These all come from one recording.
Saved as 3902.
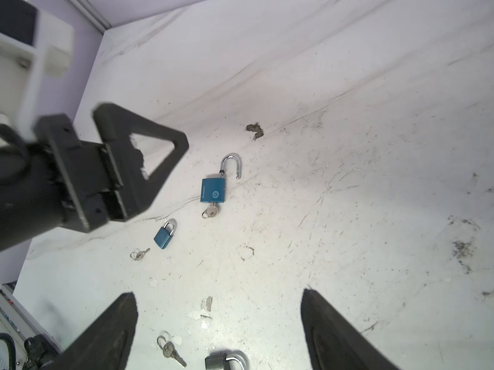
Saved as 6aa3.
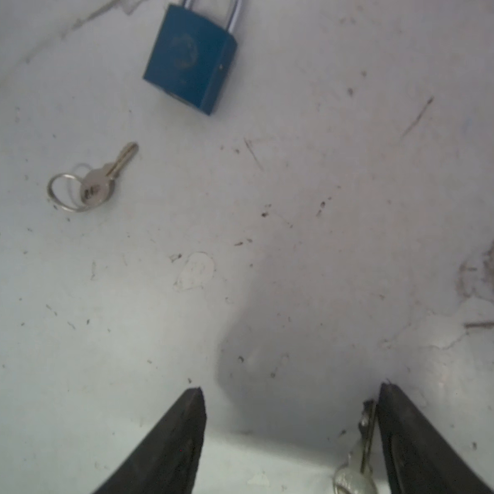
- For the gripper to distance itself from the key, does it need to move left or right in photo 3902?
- Right
